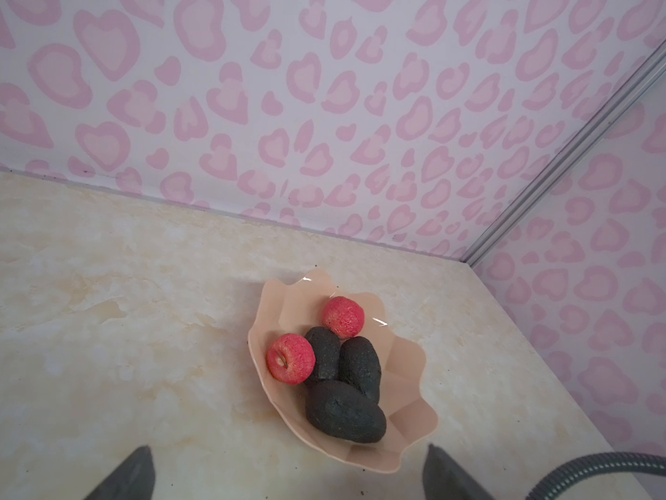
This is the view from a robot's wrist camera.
What is the maximum extent of the avocado at (x=343, y=412) in mm? Roughly is fine. Just the number.
Answer: 89
Which is at less depth: the fruit bowl or the avocado at (x=343, y=412)?
Answer: avocado
